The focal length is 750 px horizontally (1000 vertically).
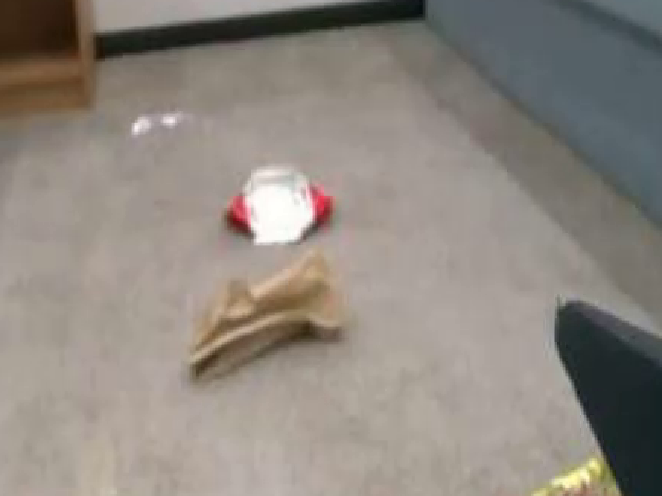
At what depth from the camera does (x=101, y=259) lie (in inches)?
39.56

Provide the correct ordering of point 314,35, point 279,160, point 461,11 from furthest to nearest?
point 314,35, point 461,11, point 279,160

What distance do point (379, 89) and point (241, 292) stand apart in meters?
0.817

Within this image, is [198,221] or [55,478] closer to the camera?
[55,478]

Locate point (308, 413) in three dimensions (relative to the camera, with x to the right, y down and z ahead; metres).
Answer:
(-0.025, 0.126, 0.760)

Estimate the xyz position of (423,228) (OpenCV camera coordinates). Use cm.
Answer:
(12.2, -1.8, 108.0)

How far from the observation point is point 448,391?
79.5 centimetres

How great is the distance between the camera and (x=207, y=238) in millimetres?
1057

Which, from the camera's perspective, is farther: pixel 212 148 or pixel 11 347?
pixel 212 148

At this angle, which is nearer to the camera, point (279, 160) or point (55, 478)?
point (55, 478)

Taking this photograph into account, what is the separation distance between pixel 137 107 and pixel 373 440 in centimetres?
95.1

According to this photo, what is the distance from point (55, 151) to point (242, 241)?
49.0 centimetres

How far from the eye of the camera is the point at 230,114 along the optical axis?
1454mm

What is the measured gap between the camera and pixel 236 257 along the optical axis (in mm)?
1016

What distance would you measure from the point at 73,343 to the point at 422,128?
737mm

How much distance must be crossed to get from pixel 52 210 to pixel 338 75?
0.702 metres

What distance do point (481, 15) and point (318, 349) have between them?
0.886 meters

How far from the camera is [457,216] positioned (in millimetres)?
1105

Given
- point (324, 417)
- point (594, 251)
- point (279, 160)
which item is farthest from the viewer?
point (279, 160)

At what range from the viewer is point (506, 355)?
84.7cm

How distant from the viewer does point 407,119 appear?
1.417 metres

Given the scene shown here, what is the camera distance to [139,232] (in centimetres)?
107.3

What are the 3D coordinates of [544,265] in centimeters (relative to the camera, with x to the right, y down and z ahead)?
(25.9, 1.9, 100.3)
